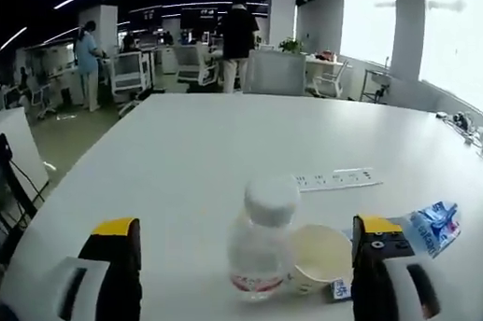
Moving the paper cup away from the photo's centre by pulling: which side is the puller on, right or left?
Right.

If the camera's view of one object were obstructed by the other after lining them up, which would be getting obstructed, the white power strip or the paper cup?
The white power strip.

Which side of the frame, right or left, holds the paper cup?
Right.

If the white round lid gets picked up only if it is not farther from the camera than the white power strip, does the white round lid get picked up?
Yes.

